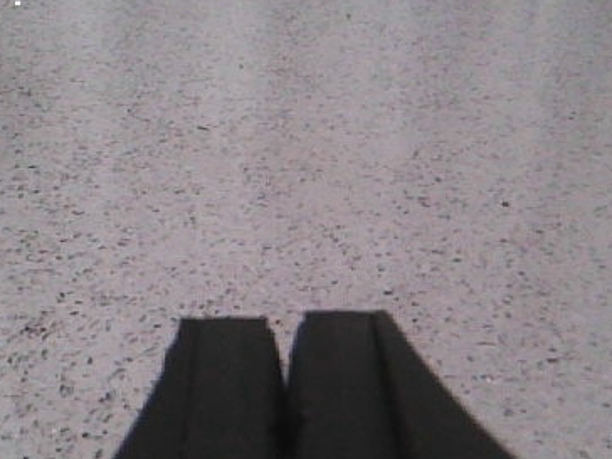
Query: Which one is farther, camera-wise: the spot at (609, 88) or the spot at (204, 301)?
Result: the spot at (609, 88)
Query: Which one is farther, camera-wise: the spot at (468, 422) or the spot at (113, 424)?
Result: the spot at (113, 424)
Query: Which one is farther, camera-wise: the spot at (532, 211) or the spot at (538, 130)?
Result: the spot at (538, 130)
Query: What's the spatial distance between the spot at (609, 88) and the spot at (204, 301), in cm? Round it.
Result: 25 centimeters
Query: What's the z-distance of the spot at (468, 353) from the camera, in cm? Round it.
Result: 24 centimeters
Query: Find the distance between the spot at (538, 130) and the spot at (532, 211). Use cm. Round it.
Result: 7 centimeters
